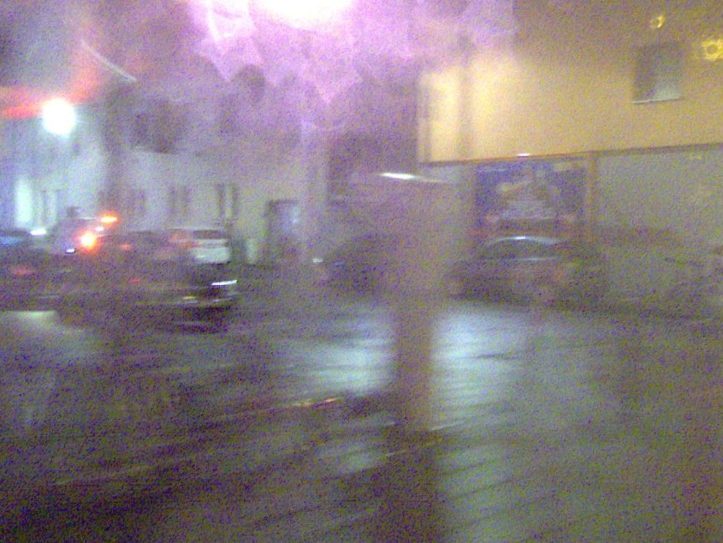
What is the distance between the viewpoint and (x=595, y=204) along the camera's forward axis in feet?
71.1

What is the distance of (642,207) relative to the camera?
20.8 meters

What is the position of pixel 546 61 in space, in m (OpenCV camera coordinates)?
(4.81, -5.31, 22.47)

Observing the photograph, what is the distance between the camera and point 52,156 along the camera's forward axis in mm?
52891

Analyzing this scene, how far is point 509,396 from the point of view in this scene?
23.5 metres

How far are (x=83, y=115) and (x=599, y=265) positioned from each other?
117 ft

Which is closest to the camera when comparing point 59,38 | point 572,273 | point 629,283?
point 59,38

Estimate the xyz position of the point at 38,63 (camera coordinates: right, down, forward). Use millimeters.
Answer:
(-4136, -2556, 10549)

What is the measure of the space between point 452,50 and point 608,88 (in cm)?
1718

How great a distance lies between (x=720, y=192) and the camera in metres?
19.5

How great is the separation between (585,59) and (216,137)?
1865cm

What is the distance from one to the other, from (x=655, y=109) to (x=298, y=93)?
14.8 m

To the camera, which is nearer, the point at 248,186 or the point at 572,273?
the point at 572,273

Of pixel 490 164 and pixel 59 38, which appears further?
pixel 490 164

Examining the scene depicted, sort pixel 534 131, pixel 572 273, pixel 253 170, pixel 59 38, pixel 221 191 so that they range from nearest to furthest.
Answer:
1. pixel 59 38
2. pixel 572 273
3. pixel 534 131
4. pixel 253 170
5. pixel 221 191

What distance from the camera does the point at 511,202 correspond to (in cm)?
2347

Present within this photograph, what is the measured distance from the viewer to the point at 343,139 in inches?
1225

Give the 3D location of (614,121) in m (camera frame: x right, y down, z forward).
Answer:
(6.15, -3.54, 21.13)

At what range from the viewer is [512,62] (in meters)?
23.2

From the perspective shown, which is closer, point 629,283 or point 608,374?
point 608,374

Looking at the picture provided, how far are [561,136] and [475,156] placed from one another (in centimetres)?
239

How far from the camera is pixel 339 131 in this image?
30.9m

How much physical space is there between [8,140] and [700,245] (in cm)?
1564
